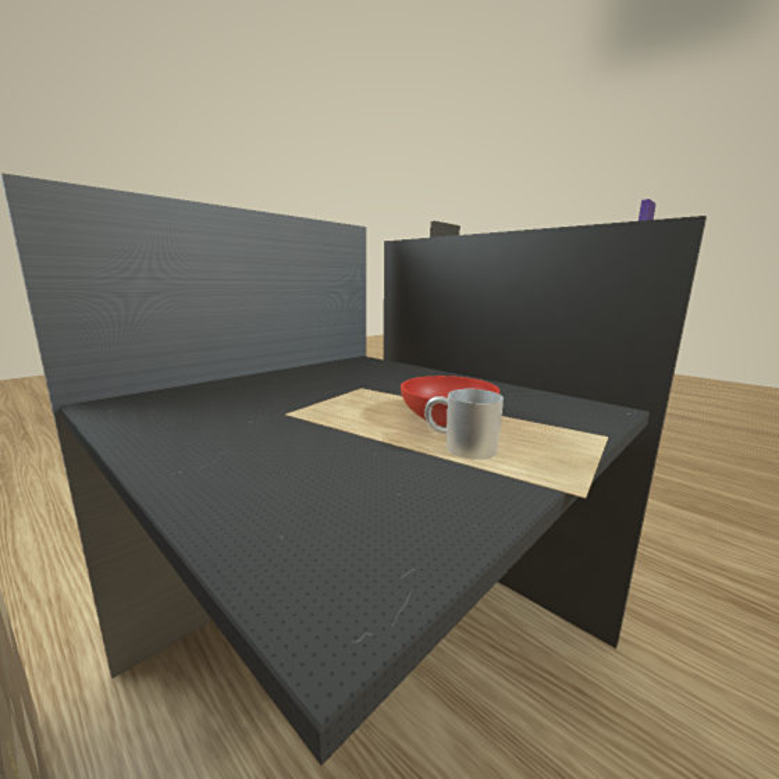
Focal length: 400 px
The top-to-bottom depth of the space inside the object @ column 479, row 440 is 0.075m.
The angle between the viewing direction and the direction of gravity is 75 degrees.
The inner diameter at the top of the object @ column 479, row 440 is 0.071m.
